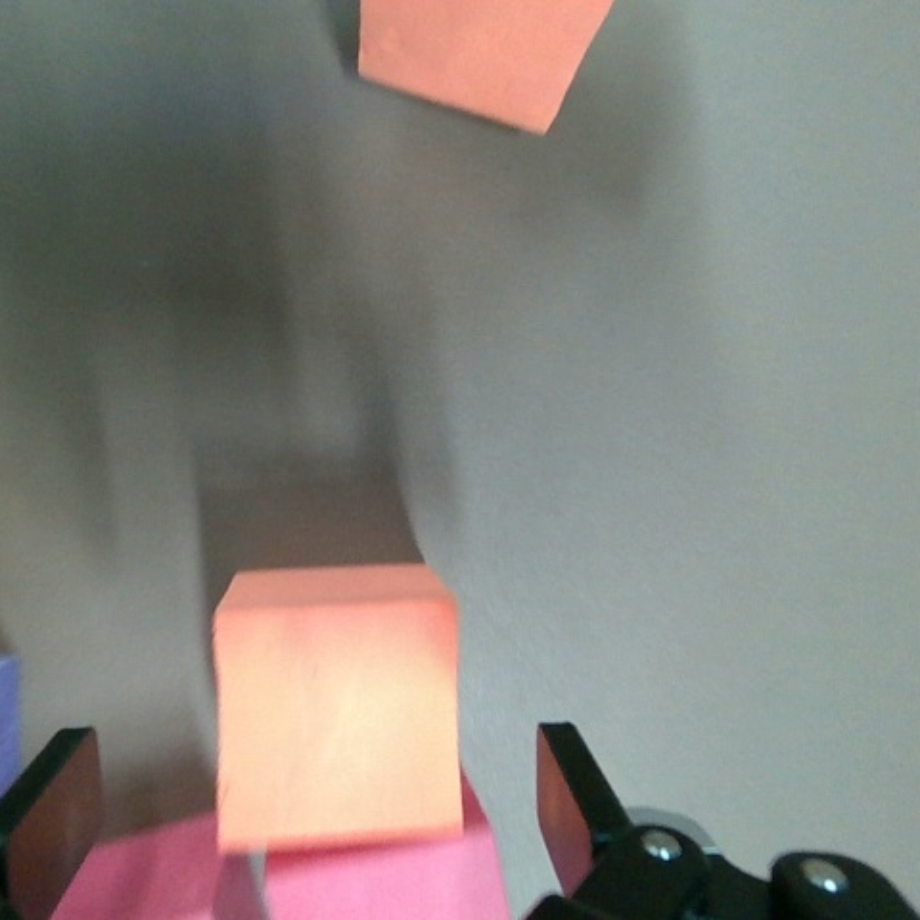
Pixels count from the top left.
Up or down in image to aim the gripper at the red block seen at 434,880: down
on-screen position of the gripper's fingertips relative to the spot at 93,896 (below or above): above
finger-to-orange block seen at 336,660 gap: 0.02 m
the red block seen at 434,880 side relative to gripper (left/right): right
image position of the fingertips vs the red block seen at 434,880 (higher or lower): higher
